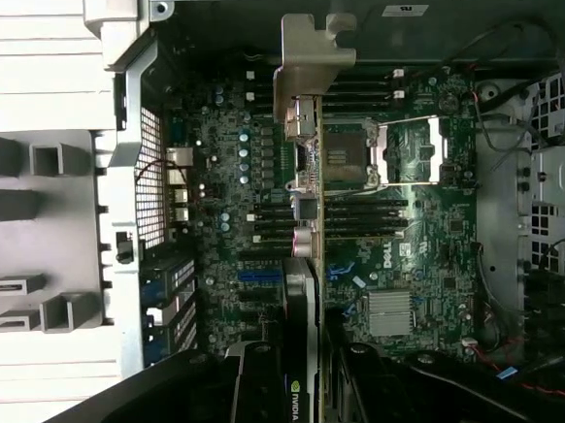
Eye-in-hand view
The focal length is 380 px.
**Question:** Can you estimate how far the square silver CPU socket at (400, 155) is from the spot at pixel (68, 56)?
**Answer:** 355 mm

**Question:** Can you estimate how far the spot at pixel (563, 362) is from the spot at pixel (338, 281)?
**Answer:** 193 mm

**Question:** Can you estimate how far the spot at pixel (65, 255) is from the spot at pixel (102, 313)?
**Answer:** 72 mm

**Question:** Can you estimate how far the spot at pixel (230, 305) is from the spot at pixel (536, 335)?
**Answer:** 281 mm

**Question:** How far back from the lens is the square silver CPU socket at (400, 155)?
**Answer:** 381 mm

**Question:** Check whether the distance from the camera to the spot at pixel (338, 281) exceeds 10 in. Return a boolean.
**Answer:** True

